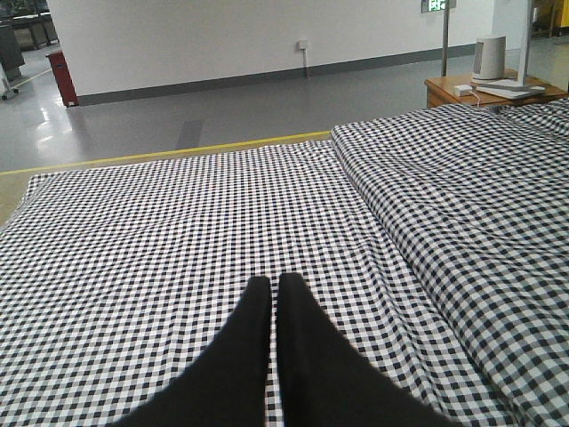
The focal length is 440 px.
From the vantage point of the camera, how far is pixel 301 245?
0.941 m

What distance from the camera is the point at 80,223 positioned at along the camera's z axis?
3.803 feet

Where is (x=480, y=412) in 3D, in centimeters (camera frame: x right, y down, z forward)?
(26.1, 27.3, 56.3)

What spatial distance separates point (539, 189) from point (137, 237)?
0.869 m

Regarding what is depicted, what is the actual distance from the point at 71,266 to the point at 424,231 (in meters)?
0.748

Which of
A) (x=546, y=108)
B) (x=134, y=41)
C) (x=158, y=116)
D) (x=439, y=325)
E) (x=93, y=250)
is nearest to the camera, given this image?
(x=439, y=325)

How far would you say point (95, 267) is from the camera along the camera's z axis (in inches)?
38.06

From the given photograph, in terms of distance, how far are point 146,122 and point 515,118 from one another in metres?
2.959

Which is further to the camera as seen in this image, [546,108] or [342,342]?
[546,108]

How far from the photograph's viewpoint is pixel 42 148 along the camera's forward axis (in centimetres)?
341.1

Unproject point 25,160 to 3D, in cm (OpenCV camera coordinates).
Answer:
(-178.4, -25.3, 319.9)

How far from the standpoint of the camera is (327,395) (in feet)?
0.216

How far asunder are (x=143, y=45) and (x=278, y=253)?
12.428ft

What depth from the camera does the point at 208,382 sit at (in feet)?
0.232

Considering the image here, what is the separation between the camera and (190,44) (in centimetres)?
420.5

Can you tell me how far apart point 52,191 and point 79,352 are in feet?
2.563

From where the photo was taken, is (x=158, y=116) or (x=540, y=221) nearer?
(x=540, y=221)

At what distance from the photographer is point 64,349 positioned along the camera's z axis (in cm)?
75.2

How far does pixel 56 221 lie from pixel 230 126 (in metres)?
2.220

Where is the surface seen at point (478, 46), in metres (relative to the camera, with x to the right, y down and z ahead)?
(0.841, -0.613, 1.829)

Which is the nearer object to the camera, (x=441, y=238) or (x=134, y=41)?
(x=441, y=238)

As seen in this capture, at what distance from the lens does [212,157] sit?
147.9cm

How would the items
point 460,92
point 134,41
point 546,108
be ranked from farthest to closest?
point 134,41
point 460,92
point 546,108
